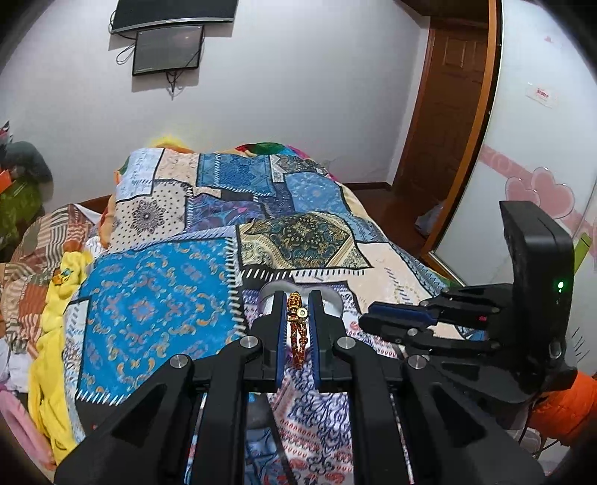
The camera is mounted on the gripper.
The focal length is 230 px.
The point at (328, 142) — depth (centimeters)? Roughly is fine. 169
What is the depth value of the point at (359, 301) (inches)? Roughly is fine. 13
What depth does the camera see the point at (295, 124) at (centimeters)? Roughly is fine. 147
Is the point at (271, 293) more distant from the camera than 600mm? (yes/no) No.
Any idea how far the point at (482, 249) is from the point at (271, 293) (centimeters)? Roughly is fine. 122
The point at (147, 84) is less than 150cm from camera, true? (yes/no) Yes.
